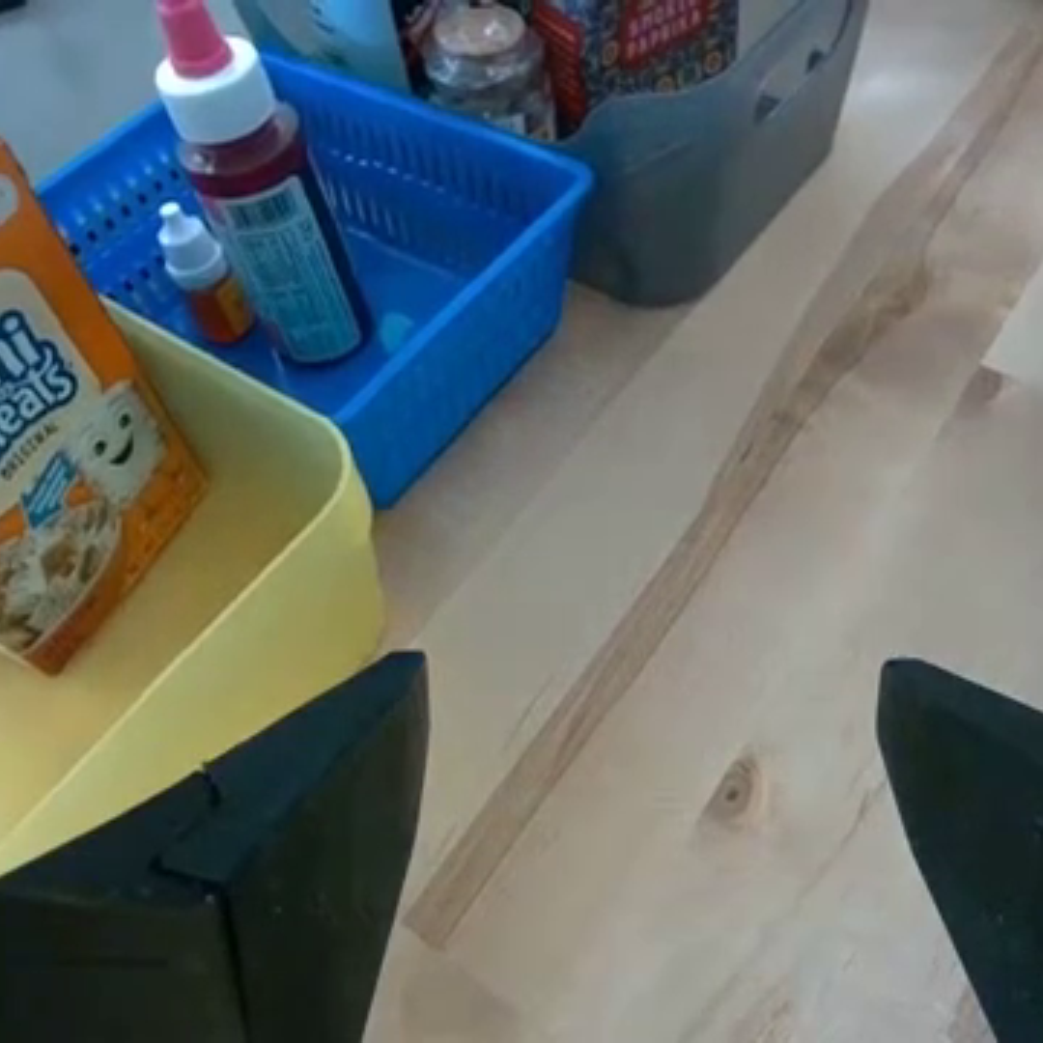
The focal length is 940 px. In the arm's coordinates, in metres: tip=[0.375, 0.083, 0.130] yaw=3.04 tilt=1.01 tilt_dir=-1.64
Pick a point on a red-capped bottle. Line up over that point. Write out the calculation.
Red-capped bottle: at (244, 157)
Going straight down, the gripper lands at: (647, 955)
Gap right in the image ≈ -0.099 m
Gap up in the image ≈ 0.177 m
Image right, in the arm's axes = (cos(yaw), sin(yaw)) = (cos(3.04), sin(3.04)) = (-0.995, 0.101)
Image up, in the arm's axes = (-sin(yaw), cos(yaw)) = (-0.101, -0.995)
Move = gap right × image right + gap up × image up = -0.099 × (-0.995, 0.101) + 0.177 × (-0.101, -0.995) = (0.081, -0.186) m
Target = tip + move = (0.375, 0.083) + (0.081, -0.186) = (0.456, -0.103) m
Length of the move = √(0.081² + (-0.186)²) = 0.203 m
Lined up to begin with (within 0.02 m)? 0.203 ≥ 0.02, so no
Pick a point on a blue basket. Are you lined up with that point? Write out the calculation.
Blue basket: at (456, 201)
Going straight down, the gripper lands at: (647, 955)
Gap right in the image ≈ -0.052 m
Gap up in the image ≈ 0.214 m
Image right, in the arm's axes = (cos(yaw), sin(yaw)) = (cos(3.04), sin(3.04)) = (-0.995, 0.101)
Image up, in the arm's axes = (-sin(yaw), cos(yaw)) = (-0.101, -0.995)
Move = gap right × image right + gap up × image up = -0.052 × (-0.995, 0.101) + 0.214 × (-0.101, -0.995) = (0.030, -0.218) m
Target = tip + move = (0.375, 0.083) + (0.030, -0.218) = (0.405, -0.135) m
Length of the move = √(0.030² + (-0.218)²) = 0.220 m
Lined up (within 0.02 m)? 0.220 ≥ 0.02, so no
